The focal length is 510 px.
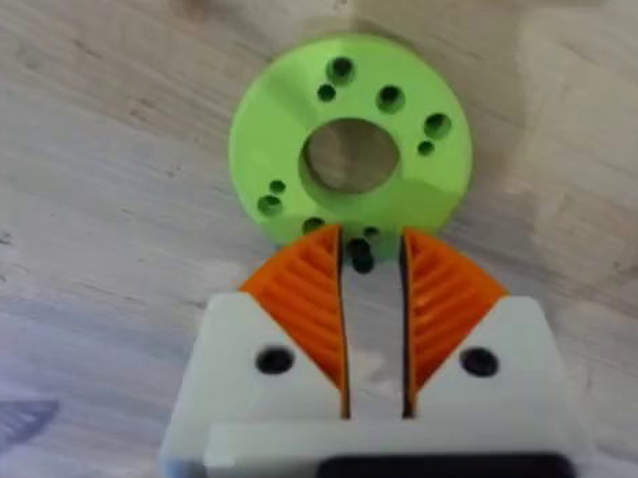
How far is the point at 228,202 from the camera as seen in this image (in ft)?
0.688

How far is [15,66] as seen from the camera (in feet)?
0.617

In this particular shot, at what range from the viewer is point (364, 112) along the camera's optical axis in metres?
0.174

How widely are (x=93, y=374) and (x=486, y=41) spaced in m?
0.234

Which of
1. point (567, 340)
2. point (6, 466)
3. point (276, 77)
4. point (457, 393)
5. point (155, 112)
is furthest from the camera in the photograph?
point (6, 466)

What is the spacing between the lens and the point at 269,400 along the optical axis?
13.7 centimetres

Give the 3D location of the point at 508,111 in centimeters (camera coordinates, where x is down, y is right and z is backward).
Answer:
(-4.9, 7.3, -18.8)

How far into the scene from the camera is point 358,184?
0.659ft

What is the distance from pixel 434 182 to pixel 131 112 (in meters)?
0.115

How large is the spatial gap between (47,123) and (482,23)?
163 mm

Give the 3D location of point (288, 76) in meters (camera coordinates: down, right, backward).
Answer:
(-0.055, -0.010, -0.170)

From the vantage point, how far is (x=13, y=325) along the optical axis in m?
0.246

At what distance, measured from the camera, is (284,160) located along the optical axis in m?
0.182

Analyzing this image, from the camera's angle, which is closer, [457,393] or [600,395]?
[457,393]

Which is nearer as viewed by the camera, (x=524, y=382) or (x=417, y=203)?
(x=524, y=382)

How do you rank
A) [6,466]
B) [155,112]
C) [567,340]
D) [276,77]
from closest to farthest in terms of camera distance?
[276,77] < [155,112] < [567,340] < [6,466]

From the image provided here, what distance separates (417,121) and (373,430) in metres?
0.105

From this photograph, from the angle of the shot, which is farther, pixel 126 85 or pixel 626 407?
pixel 626 407

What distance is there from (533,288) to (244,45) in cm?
16.1

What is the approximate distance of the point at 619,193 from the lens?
0.201 meters

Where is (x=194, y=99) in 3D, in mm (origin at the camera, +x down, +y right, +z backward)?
(-51, -45, -190)

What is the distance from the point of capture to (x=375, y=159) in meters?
0.196
